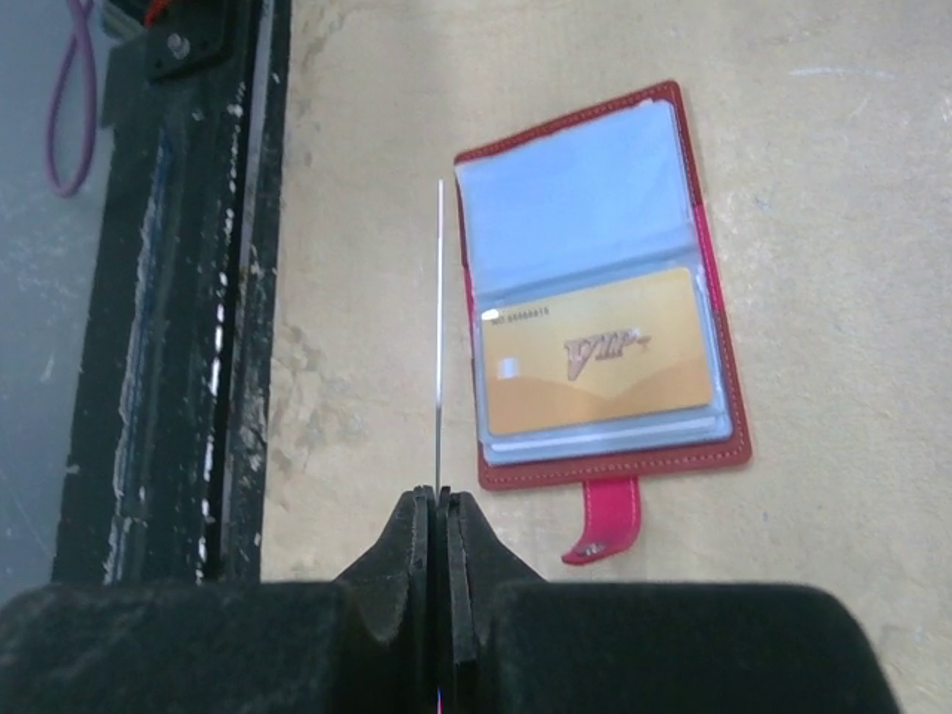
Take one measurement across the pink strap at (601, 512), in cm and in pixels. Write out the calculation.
Physical size ≈ 2.9 cm
Endpoints: (601, 481), (601, 558)
Size in the image = 558 - 481 = 77 px
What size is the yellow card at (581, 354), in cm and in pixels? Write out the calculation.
Physical size ≈ 8.4 cm
Endpoints: (487, 370), (701, 334)
Size in the image = sqrt((701 - 487)^2 + (370 - 334)^2) = 217 px
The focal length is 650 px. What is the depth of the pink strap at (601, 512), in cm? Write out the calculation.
Depth = focal length * physical size / size in the image = 650 * 2.9 / 77 = 24.5 cm
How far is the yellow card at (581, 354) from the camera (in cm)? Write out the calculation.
Depth = focal length * physical size / size in the image = 650 * 8.4 / 217 = 25.2 cm
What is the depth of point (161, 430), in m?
0.358
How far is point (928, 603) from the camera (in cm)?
19.8
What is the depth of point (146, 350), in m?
0.376
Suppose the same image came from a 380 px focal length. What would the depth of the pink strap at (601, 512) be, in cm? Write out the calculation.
Depth = focal length * physical size / size in the image = 380 * 2.9 / 77 = 14.3 cm
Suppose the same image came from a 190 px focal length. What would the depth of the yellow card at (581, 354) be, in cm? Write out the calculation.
Depth = focal length * physical size / size in the image = 190 * 8.4 / 217 = 7.4 cm
